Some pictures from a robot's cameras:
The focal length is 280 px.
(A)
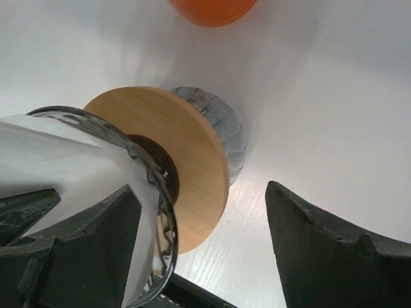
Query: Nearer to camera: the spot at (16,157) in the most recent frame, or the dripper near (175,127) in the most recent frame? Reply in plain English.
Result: Of the spot at (16,157) in the most recent frame and the dripper near (175,127) in the most recent frame, the camera is closer to the spot at (16,157) in the most recent frame.
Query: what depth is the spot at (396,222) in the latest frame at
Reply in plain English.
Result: The camera is separated from the spot at (396,222) in the latest frame by 0.240 metres.
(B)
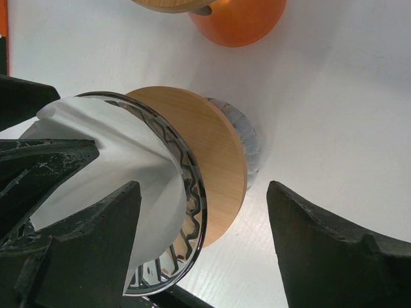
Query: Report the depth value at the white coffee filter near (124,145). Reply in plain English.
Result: The white coffee filter near (124,145) sits 0.133 metres from the camera.
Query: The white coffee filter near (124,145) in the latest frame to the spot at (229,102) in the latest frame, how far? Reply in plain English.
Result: From the white coffee filter near (124,145) in the latest frame to the spot at (229,102) in the latest frame it is 0.166 metres.
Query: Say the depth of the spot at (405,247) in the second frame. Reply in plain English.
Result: The distance from the camera to the spot at (405,247) in the second frame is 0.065 metres.
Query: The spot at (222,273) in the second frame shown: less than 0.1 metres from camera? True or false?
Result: False.
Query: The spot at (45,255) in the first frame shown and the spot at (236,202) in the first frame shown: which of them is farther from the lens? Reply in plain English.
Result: Comparing the spot at (45,255) in the first frame shown with the spot at (236,202) in the first frame shown, the object at greater depth is the spot at (236,202) in the first frame shown.
